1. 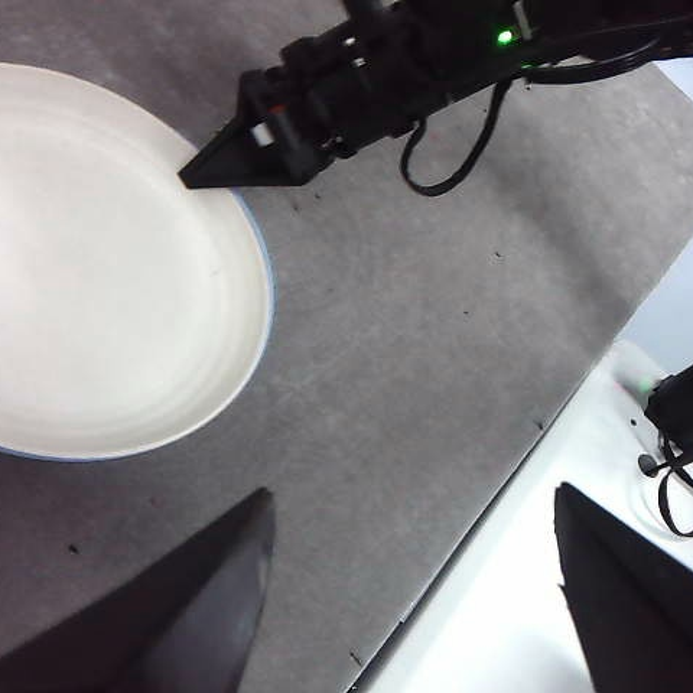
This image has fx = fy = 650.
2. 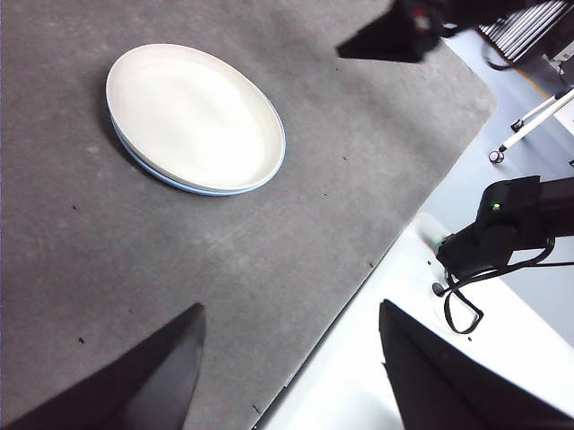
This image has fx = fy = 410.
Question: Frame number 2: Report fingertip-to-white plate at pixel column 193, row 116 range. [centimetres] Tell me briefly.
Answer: roughly 41.5 centimetres

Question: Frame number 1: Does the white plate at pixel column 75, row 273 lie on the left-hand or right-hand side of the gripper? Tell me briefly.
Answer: Left, I think.

